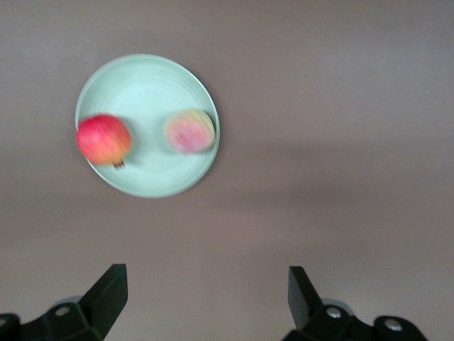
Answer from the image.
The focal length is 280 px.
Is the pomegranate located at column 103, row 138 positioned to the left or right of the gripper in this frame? Left.
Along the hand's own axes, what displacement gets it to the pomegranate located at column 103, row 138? Left 17.4 cm, up 8.1 cm and forward 25.7 cm.
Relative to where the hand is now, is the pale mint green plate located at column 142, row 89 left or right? Left.
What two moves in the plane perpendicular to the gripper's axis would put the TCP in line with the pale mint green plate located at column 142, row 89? Left 12.6 cm and up 16.0 cm.
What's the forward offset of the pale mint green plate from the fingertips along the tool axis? 30.4 cm.
